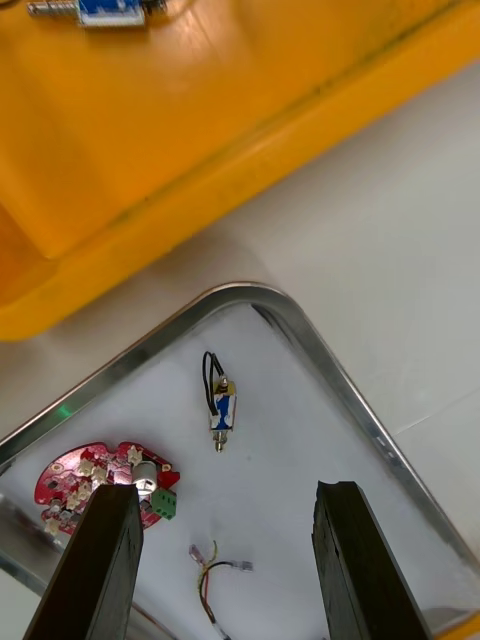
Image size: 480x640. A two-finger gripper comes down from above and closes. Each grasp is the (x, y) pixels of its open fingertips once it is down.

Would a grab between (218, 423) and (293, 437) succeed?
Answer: No

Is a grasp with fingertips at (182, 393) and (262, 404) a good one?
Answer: Yes

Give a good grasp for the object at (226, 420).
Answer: [[191, 412], [249, 410]]

